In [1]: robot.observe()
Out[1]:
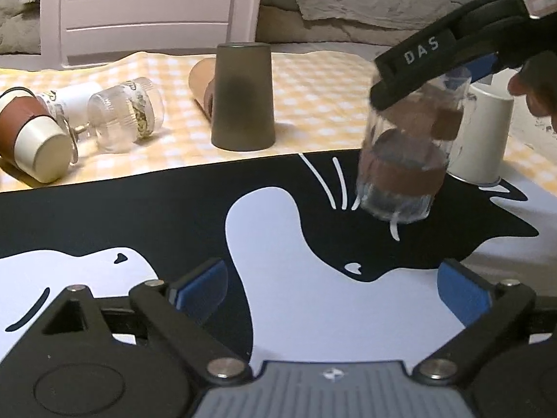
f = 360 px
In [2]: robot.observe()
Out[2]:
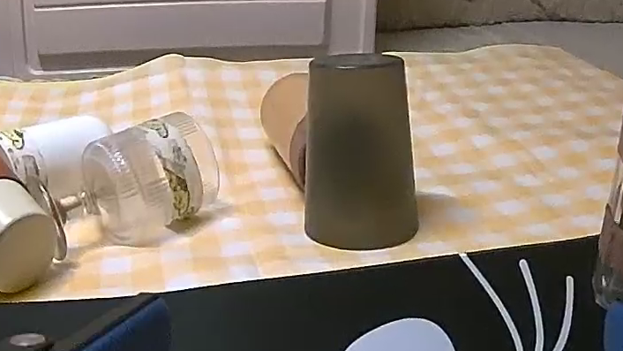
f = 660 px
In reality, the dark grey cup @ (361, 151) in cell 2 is 6.7 cm wide.
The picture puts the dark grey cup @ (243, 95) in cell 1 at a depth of 36.6 cm.
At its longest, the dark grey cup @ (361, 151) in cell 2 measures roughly 12.2 cm.
